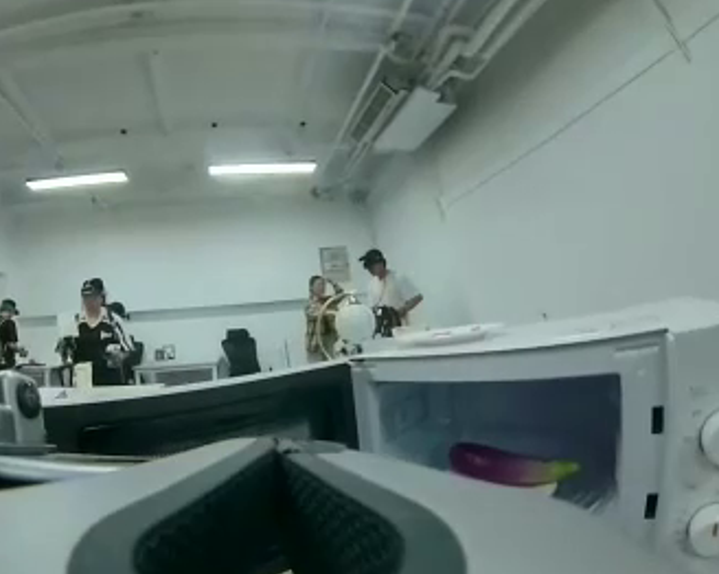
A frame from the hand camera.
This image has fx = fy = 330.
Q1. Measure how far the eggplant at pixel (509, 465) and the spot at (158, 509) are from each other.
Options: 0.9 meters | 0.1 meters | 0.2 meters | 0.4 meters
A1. 0.4 meters

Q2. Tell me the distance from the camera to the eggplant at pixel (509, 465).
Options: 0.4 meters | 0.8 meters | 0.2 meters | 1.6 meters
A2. 0.4 meters

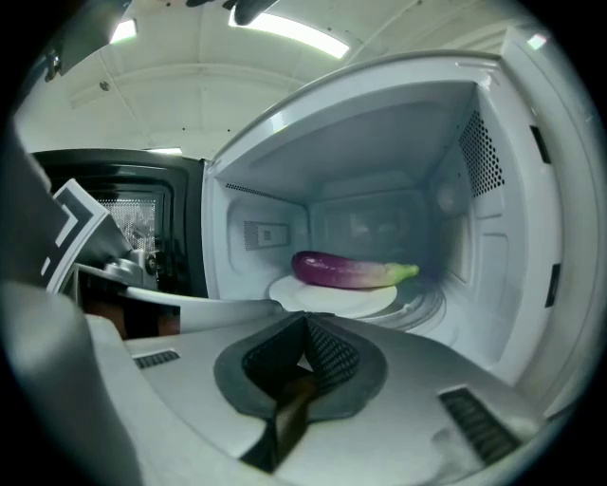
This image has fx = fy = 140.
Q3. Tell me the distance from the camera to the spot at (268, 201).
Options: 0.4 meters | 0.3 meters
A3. 0.3 meters

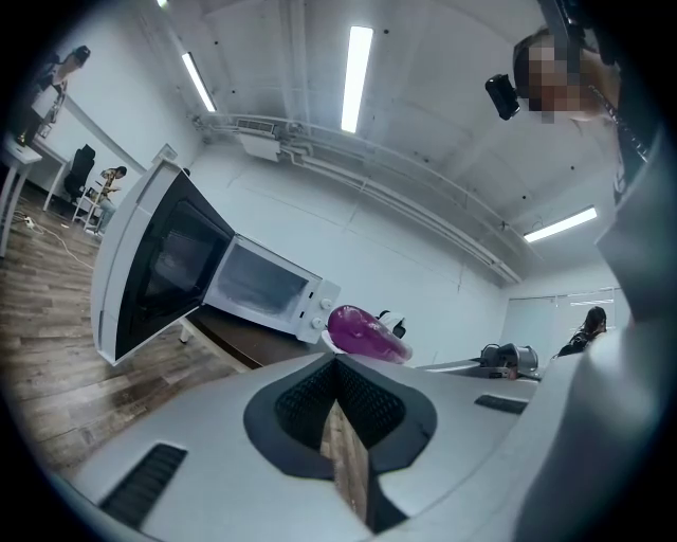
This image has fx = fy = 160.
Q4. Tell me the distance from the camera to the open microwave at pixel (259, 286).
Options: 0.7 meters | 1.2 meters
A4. 0.7 meters

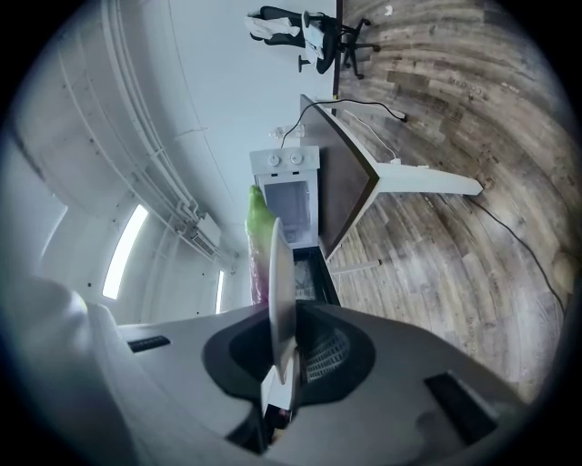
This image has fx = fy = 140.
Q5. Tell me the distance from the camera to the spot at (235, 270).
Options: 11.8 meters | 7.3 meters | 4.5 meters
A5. 4.5 meters

